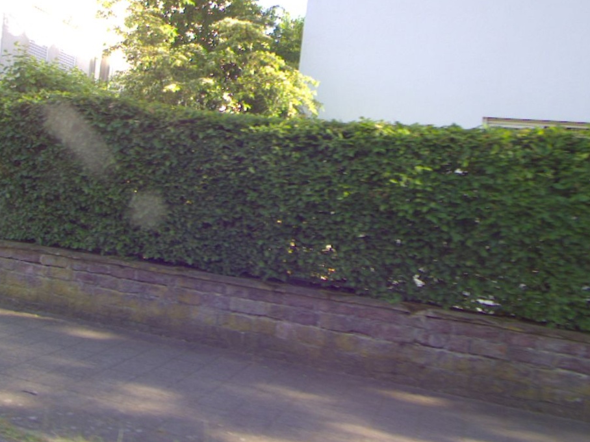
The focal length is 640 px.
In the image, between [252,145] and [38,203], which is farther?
[38,203]

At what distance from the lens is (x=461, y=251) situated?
553cm

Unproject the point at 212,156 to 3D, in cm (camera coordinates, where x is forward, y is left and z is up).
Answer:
(608, 80, 59)

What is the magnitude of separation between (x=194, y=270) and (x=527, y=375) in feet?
10.0

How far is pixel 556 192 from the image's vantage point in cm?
556

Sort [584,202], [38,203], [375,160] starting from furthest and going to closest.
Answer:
1. [38,203]
2. [375,160]
3. [584,202]

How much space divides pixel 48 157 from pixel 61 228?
0.74 m

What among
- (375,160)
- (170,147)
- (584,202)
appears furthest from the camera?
(170,147)

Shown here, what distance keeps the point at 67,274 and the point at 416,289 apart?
3546 mm

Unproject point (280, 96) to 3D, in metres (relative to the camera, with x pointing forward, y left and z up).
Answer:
(10.20, 0.25, 1.90)

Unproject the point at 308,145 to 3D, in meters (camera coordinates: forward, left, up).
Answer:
(6.00, -0.12, 0.67)

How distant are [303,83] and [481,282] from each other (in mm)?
6104

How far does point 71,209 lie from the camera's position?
21.3ft

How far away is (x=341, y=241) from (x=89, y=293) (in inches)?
106

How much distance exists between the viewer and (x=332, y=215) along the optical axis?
5831mm

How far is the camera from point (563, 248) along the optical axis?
5278 millimetres

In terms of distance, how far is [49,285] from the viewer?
21.7 ft

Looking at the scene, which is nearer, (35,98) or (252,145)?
(252,145)

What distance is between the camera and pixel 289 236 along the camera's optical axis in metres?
5.94

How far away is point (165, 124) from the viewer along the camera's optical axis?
6231 mm

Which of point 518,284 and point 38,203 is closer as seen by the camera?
point 518,284

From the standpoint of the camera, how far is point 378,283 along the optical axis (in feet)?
19.3

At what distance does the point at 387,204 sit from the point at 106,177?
110 inches
